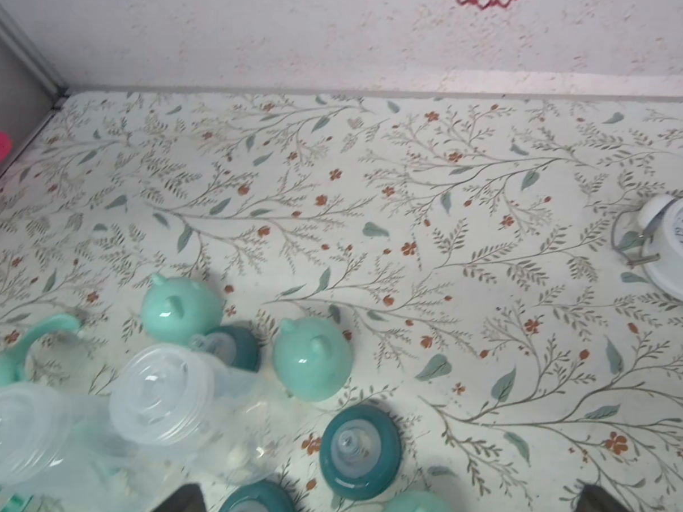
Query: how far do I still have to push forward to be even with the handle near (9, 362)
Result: 0.207 meters
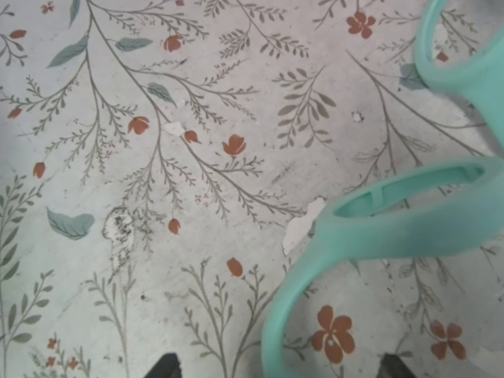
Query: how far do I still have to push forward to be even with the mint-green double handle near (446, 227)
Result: 0.010 meters
